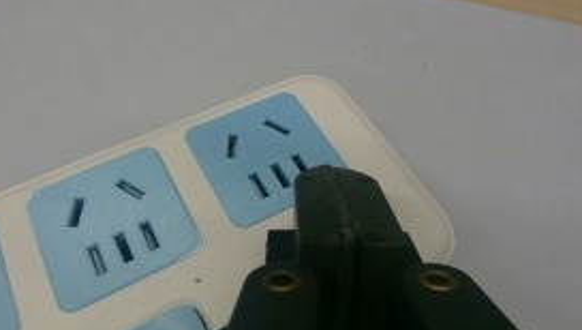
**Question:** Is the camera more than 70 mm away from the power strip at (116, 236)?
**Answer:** yes

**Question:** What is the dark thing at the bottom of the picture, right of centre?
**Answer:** It looks like the robot's black gripper, with two brass-coloured rings on it.

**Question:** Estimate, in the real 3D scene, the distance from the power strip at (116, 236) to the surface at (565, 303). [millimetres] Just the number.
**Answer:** 126

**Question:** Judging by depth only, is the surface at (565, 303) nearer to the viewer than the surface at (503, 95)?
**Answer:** yes

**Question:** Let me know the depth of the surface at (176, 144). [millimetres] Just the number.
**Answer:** 124

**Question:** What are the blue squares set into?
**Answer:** The blue squares are set into a white casing.

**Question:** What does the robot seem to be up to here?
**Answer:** Reaching toward a power strip

